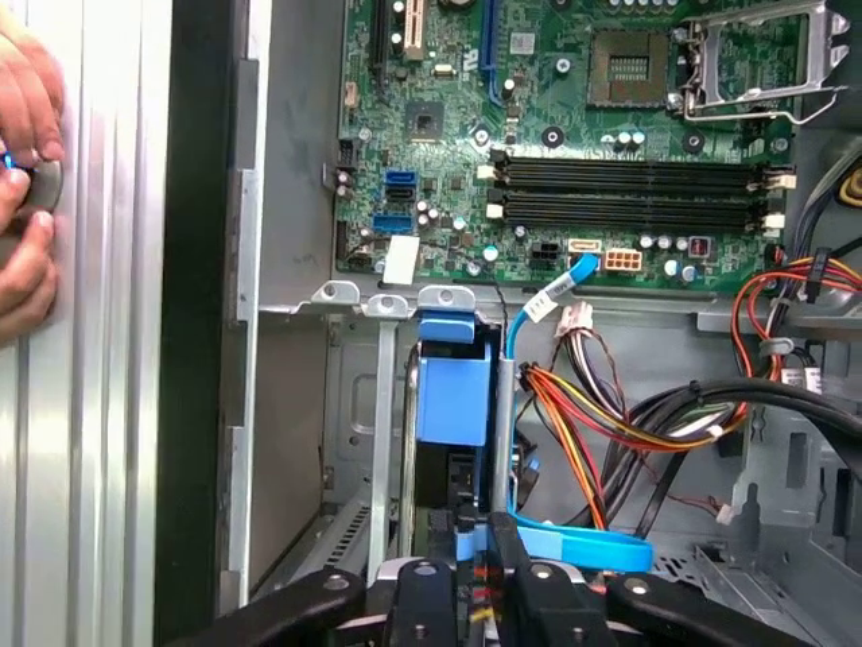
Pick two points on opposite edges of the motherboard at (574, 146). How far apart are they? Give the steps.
Physical span: about 24.1 cm
Edges: (338, 146), (791, 146)
Span in pixels = 791 - 338 = 453 px
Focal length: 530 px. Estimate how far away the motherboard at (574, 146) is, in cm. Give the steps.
Depth = focal length * physical span / span in pixels = 530 * 24.1 / 453 = 28.2 cm
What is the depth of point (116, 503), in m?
0.347
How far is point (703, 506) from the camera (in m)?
0.303
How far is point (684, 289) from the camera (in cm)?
28.9
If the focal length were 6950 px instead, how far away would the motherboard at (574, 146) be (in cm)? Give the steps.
Depth = focal length * physical span / span in pixels = 6950 * 24.1 / 453 = 369.7 cm
